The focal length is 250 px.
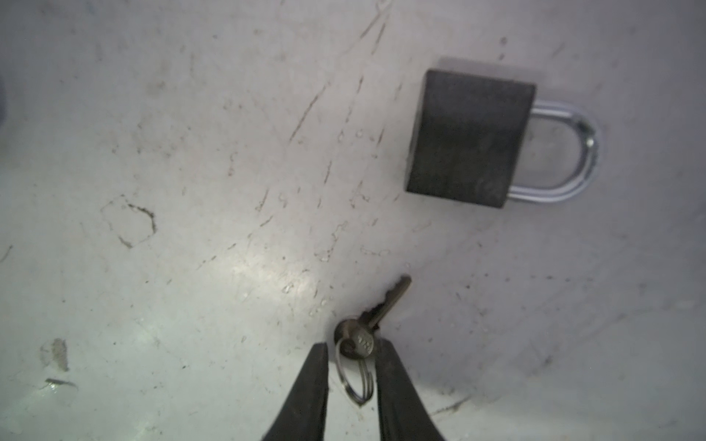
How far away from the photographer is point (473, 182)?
0.070 m

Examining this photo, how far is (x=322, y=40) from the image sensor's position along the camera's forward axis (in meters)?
0.078

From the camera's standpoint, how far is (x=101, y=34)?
0.287 feet

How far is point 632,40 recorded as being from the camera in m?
0.067

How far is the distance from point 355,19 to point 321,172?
1.77 inches

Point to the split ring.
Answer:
(355, 381)

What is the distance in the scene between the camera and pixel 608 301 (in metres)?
0.082

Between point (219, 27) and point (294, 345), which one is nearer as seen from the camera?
point (219, 27)

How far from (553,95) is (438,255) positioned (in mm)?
56

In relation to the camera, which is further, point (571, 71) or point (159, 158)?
point (159, 158)

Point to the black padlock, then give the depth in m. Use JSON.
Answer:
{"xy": [470, 137], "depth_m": 0.067}

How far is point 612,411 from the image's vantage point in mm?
89

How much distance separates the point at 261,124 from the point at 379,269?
0.064 metres

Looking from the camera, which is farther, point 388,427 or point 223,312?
point 223,312

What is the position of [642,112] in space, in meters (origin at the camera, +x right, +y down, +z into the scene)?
(0.083, -0.027, 0.070)

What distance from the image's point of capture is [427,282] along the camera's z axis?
8.9 centimetres

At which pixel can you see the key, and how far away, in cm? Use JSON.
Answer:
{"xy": [368, 328], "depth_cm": 9.4}

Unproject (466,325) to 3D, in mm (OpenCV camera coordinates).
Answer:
(43, 38, 90)

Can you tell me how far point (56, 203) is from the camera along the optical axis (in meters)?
0.105

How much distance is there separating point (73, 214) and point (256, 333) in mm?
91
